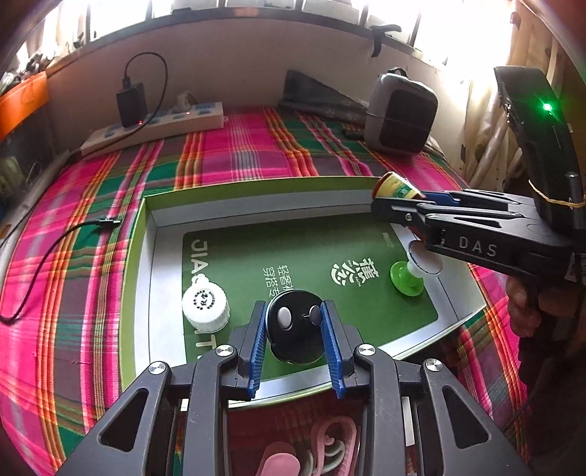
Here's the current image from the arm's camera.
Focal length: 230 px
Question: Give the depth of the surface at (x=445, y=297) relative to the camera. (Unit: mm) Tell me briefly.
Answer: 163mm from the camera.

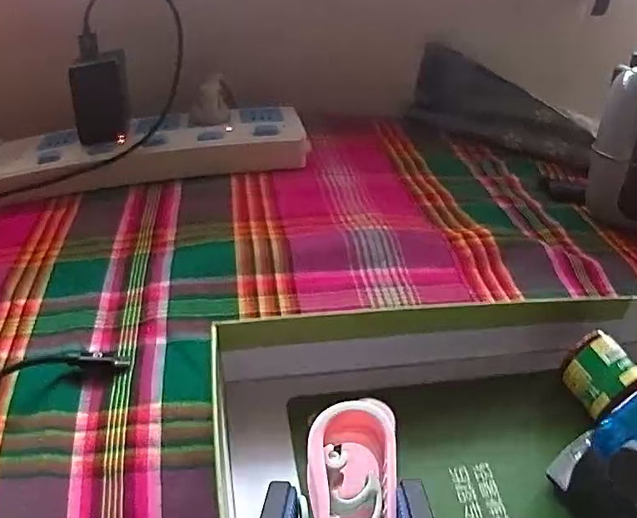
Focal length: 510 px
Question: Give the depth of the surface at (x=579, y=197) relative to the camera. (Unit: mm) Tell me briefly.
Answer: 390mm from the camera.

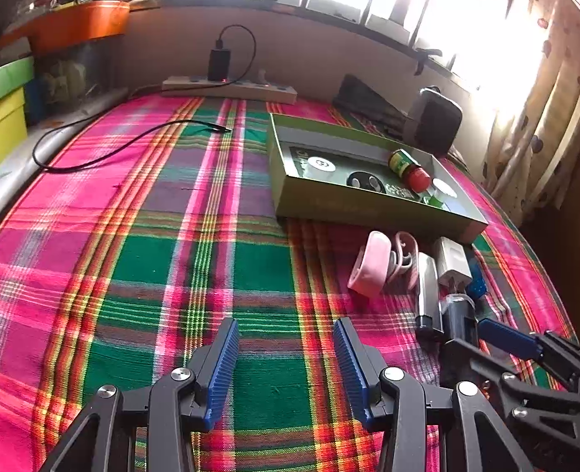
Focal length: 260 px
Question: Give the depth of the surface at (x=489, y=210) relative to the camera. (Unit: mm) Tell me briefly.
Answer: 370mm from the camera.

